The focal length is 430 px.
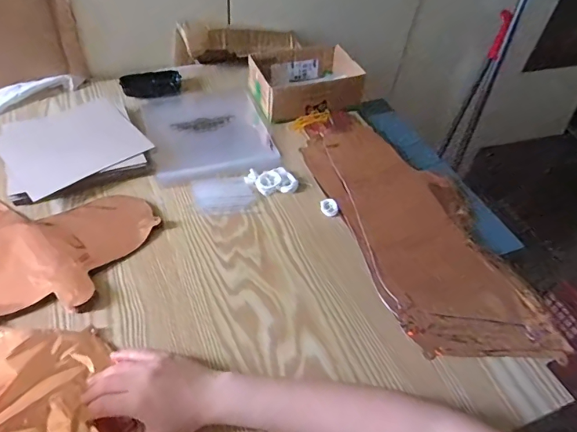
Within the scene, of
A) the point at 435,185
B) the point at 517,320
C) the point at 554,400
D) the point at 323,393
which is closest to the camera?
the point at 323,393

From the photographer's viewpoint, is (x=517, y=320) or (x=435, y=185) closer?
(x=517, y=320)

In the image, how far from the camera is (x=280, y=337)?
1.646 ft

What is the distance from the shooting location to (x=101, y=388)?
39.9 centimetres

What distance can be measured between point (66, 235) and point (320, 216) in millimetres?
352

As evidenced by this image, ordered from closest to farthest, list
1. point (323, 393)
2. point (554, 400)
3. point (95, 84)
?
point (323, 393)
point (554, 400)
point (95, 84)

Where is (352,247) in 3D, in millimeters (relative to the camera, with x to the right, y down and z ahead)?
(88, 44, 604)

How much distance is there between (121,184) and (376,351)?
1.412 feet

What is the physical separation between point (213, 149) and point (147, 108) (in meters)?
0.158

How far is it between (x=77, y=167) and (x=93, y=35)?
1.083ft

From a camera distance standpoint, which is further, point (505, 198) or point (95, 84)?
point (505, 198)

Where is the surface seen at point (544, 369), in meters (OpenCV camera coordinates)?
(0.293, 0.176, 0.513)

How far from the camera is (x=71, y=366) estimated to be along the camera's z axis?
0.445 meters

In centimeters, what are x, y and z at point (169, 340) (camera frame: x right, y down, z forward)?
(-13.7, 14.3, 48.5)

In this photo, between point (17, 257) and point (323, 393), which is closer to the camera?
point (323, 393)

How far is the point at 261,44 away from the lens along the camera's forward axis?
87.6 centimetres

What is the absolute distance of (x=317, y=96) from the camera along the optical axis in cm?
76.3

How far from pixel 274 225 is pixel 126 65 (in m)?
0.510

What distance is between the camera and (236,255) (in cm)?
57.5

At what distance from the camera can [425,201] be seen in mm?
694

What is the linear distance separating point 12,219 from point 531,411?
67.7cm

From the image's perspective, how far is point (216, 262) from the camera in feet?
1.851

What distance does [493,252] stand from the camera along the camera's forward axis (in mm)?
657
